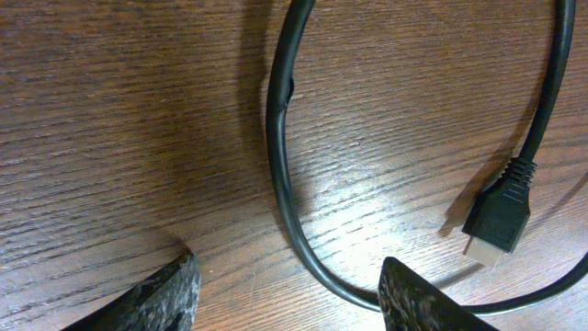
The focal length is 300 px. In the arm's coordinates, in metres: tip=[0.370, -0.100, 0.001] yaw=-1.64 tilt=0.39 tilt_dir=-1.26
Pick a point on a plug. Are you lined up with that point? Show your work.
Plug: pixel (499, 215)
Where the gripper would land: (277, 246)
Error right in the image ~ 0.104 m
Error up in the image ~ -0.002 m
Image right, in the arm's axes = (cos(yaw), sin(yaw)) = (cos(-1.64), sin(-1.64)) = (-0.069, -0.998)
Image up, in the arm's axes = (-sin(yaw), cos(yaw)) = (0.998, -0.069)
Move = error right * image right + error up * image up = 0.104 * (-0.069, -0.998) + (-0.002) * (0.998, -0.069) = (-0.009, -0.104) m
Target = tip + move = (0.370, -0.100) + (-0.009, -0.104) = (0.361, -0.204) m
Length of the move = sqrt((-0.009)**2 + (-0.104)**2) = 0.104 m
Lined up (within 0.02 m)? 0.104 >= 0.02, so no
